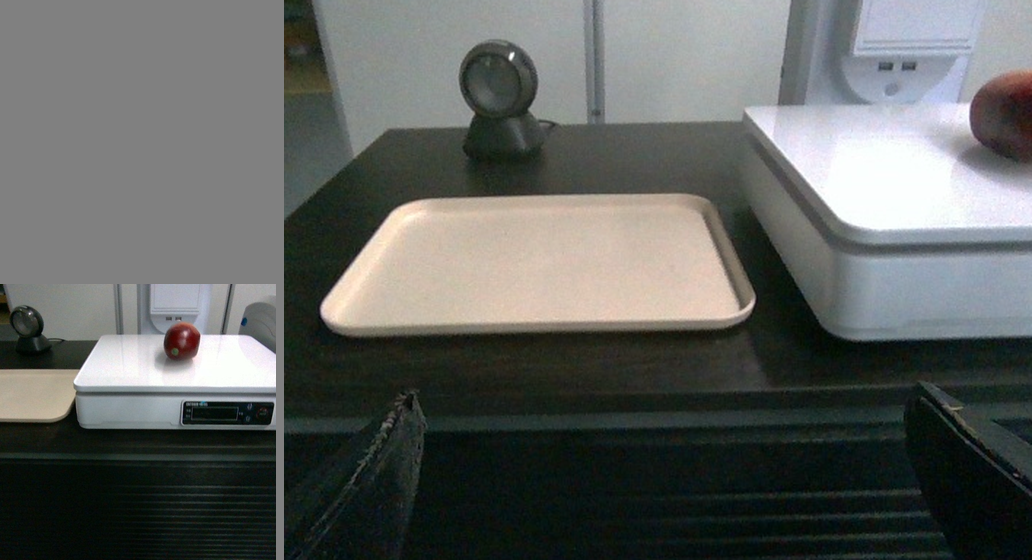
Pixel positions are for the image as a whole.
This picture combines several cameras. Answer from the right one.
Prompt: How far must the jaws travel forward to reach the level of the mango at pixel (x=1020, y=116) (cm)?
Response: The mango at pixel (x=1020, y=116) is 31.2 centimeters ahead.

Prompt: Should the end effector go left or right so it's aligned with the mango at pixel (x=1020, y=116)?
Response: Right.

